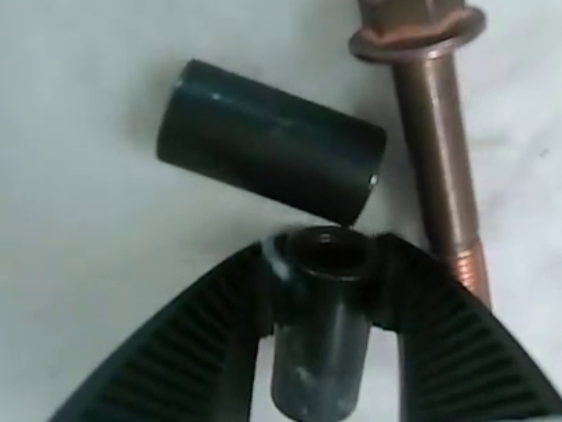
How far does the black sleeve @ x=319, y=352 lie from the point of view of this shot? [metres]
0.121 m
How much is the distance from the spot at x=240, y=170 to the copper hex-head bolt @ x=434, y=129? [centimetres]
3.5 cm
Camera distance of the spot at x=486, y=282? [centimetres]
12.3 cm
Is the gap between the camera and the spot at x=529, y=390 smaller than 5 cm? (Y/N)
N
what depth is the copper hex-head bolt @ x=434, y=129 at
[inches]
4.1 in
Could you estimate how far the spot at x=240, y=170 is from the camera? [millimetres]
113 mm
